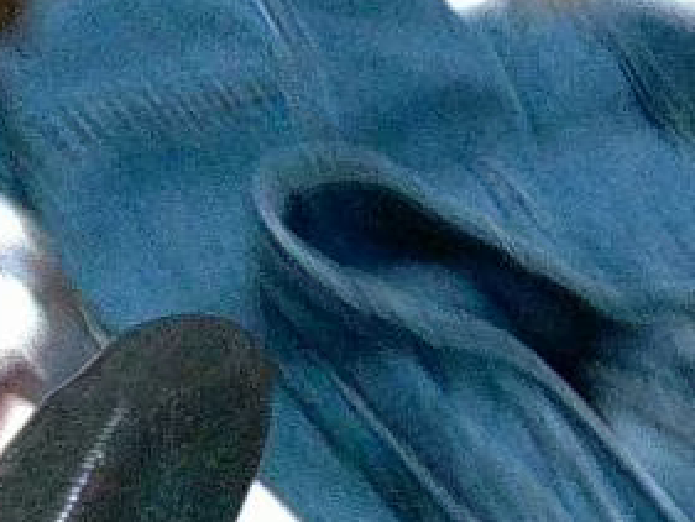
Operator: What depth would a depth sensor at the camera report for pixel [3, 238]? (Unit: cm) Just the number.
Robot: 27.1
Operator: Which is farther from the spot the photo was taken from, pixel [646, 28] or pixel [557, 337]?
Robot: pixel [646, 28]
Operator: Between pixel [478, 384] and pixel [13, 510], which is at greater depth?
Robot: pixel [478, 384]
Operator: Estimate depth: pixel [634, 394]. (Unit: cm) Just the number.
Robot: 21.5
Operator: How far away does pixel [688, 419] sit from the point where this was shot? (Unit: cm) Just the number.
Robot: 20.7
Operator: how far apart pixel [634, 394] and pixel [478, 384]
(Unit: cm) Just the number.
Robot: 4.4
